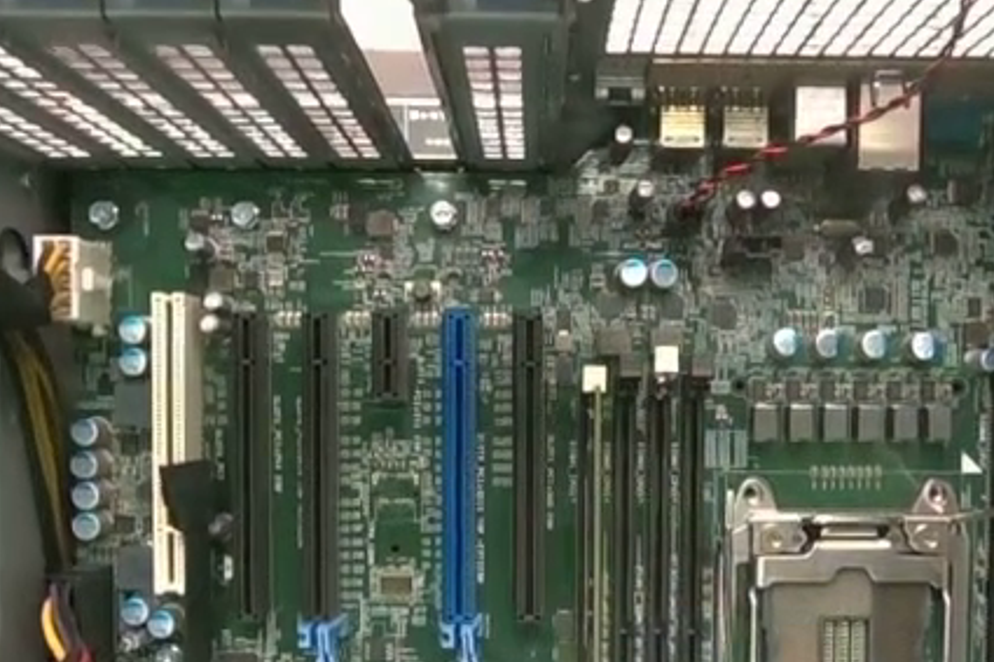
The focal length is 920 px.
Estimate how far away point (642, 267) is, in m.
0.266
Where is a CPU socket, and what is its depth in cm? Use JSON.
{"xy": [847, 604], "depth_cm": 27.5}
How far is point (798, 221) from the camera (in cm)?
27.5
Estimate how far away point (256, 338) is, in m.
0.264
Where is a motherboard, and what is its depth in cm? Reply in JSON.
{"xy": [602, 436], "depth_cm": 27.2}
